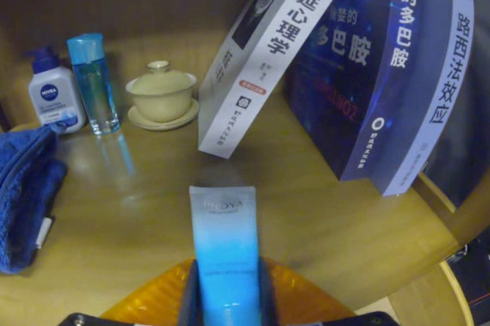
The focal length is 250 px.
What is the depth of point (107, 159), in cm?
24.3
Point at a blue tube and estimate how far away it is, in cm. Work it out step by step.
Location: (213, 225)
Opposite edges: (197, 264), (258, 260)
Size in pixels = √((258 − 197)² + (264 − 260)²) = 61 px
Real size ≈ 3.3 cm
Distance = focal length × real size / size in pixels = 250 × 3.3 / 61 = 13.5 cm
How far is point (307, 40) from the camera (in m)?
0.243
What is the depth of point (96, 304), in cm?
12.1
